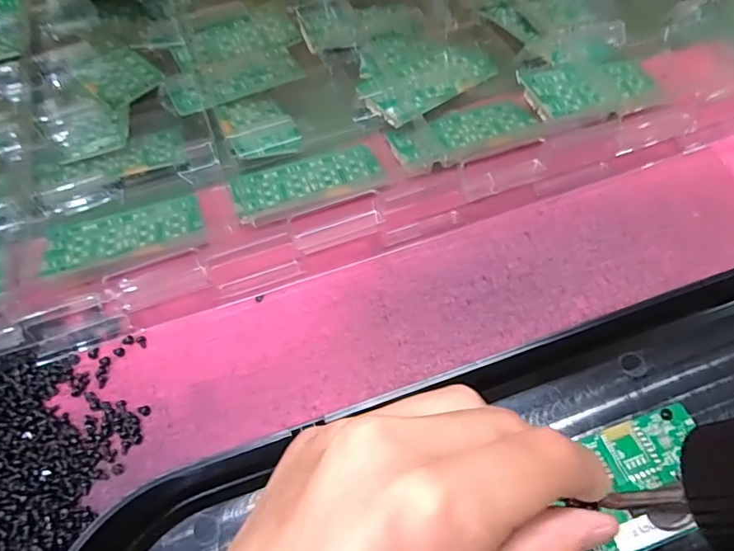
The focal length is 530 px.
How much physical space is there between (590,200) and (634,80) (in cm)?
11.0

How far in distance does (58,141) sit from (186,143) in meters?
0.085

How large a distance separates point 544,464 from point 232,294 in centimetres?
20.7

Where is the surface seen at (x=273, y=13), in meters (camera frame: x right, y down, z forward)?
(-0.075, -0.207, 0.414)

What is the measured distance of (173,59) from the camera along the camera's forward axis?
1.328ft

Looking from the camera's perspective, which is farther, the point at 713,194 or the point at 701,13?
the point at 701,13

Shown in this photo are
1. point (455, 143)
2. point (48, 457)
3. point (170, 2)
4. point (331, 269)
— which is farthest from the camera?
point (170, 2)

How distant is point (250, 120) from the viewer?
0.361m

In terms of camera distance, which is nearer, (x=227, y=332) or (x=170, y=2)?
(x=227, y=332)

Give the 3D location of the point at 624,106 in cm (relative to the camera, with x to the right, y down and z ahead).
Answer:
(16.7, -11.0, 35.0)

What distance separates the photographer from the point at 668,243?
0.306 m

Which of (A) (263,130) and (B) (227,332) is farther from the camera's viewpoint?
(A) (263,130)

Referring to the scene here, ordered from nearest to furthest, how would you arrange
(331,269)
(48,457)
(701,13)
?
(48,457), (331,269), (701,13)

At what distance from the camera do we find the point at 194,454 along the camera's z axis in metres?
0.253

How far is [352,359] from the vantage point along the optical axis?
278 millimetres

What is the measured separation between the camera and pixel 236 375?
0.276 m

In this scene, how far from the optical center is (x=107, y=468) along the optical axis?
0.251 meters

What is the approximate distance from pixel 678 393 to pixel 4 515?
0.316 metres

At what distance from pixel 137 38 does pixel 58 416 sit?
293 millimetres

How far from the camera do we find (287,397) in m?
0.268

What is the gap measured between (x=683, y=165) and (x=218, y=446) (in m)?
0.319

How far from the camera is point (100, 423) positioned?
0.261 metres

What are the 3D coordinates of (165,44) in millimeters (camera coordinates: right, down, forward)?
(-154, -177, 396)
